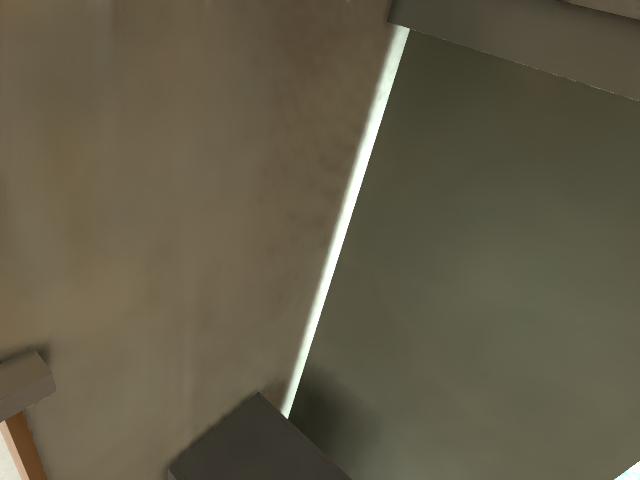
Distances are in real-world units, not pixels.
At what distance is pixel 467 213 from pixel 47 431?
1282mm

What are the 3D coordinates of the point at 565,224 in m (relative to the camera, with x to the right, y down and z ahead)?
(0.697, -0.044, 1.116)

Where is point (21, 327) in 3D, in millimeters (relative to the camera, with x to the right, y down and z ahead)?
(-546, 160, 719)

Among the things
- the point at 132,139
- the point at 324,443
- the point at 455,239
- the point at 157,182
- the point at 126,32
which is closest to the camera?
the point at 126,32

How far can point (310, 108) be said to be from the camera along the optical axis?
106.1 centimetres

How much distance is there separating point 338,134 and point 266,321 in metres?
0.76

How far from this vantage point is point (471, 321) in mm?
1402

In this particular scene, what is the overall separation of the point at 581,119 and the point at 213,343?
4.084 ft

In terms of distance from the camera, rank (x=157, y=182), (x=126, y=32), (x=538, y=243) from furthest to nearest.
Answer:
(x=538, y=243) → (x=157, y=182) → (x=126, y=32)

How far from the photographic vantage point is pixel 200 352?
1257 millimetres

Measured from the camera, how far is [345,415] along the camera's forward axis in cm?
203.2

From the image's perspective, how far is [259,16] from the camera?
782 millimetres

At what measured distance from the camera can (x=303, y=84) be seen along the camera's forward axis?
0.99 m

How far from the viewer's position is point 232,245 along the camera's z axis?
3.608ft

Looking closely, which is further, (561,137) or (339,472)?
(339,472)

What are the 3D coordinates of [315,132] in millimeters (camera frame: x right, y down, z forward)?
(-13, -311, 1137)

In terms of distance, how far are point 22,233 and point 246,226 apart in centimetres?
54.5

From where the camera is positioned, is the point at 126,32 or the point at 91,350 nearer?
the point at 126,32

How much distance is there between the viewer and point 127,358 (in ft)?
3.26

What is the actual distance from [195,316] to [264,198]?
395 mm

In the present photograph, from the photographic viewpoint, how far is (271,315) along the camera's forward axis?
5.032 feet

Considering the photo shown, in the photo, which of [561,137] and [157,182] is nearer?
[157,182]

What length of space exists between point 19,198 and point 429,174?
1.10m
